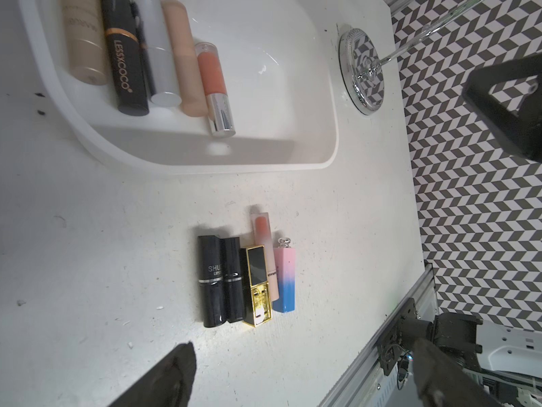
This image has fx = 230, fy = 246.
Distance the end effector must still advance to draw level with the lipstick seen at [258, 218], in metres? 0.174 metres more.
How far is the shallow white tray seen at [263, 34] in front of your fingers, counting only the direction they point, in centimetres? Roughly 24.9 centimetres ahead of the tips.
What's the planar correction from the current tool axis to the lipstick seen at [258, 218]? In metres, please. It's 0.040 metres to the left and 0.031 metres down.
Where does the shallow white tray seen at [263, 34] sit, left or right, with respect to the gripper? The answer is left.
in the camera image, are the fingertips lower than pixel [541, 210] Yes.
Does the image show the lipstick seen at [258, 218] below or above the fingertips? In the image, the lipstick seen at [258, 218] is above the fingertips.
